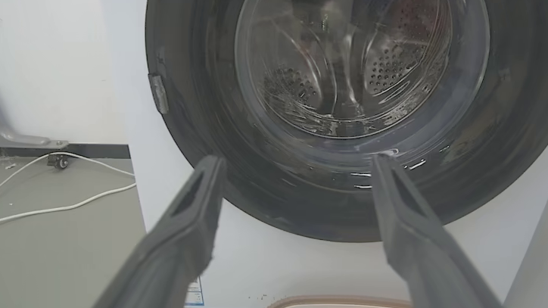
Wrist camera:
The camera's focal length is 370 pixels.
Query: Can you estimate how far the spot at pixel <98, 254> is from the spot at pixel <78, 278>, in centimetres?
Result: About 7.2 centimetres, straight-line.
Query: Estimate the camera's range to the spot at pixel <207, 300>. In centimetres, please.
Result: Close to 66.9 centimetres.
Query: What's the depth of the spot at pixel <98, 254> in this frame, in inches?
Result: About 34.2 inches from the camera.
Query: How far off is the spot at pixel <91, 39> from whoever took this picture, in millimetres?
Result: The spot at pixel <91, 39> sits about 1062 millimetres away.
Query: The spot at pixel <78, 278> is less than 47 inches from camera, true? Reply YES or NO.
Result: YES
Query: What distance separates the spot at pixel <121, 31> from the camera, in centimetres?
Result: The depth is 45.0 centimetres.
